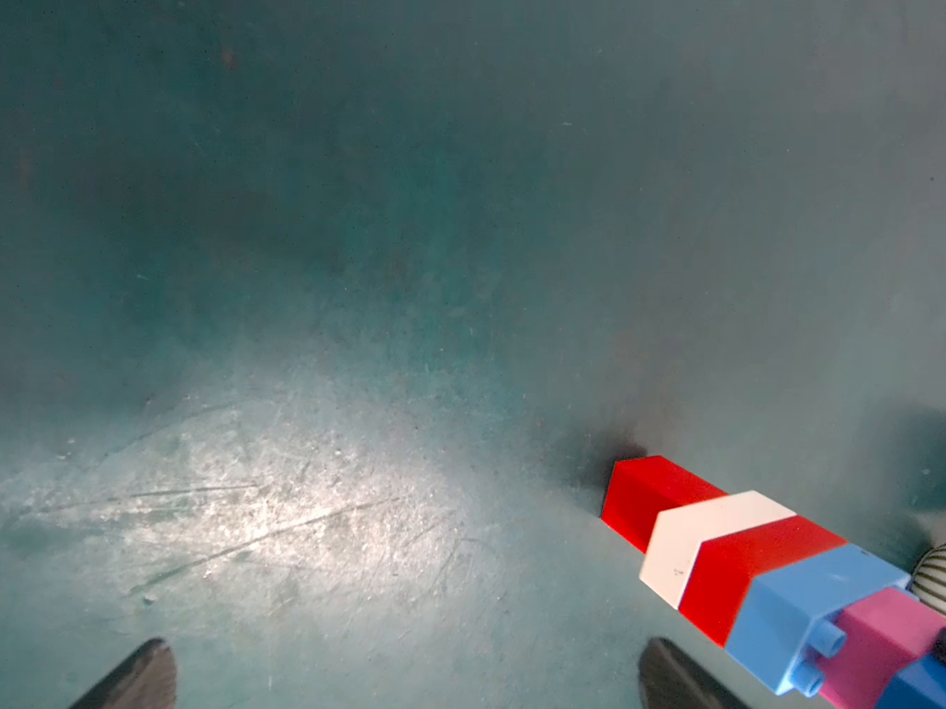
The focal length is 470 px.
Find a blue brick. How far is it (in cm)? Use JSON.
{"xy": [784, 632], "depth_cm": 15.4}
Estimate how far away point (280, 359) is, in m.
0.15
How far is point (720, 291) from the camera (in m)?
0.23
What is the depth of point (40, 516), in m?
0.13
